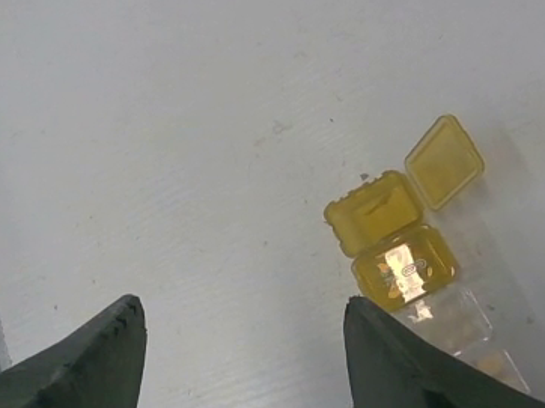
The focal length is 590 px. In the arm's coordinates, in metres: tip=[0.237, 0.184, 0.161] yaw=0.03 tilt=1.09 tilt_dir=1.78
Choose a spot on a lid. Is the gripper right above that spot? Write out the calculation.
Lid: pixel (444, 161)
Going straight down, the gripper lands at: (347, 328)
Gap right in the image ≈ 0.050 m
Gap up in the image ≈ 0.066 m
Image right, in the arm's axes = (cos(yaw), sin(yaw)) = (cos(0.03), sin(0.03)) = (1.000, 0.030)
Image up, in the arm's axes = (-sin(yaw), cos(yaw)) = (-0.030, 1.000)
Move = gap right · image right + gap up · image up = 0.050 · (1.000, 0.030) + 0.066 · (-0.030, 1.000) = (0.048, 0.068) m
Goal = tip + move = (0.237, 0.184) + (0.048, 0.068) = (0.285, 0.252) m
Distance to move = √(0.048² + 0.068²) = 0.083 m
Lined up (within 0.02 m)? 0.083 ≥ 0.02, so no
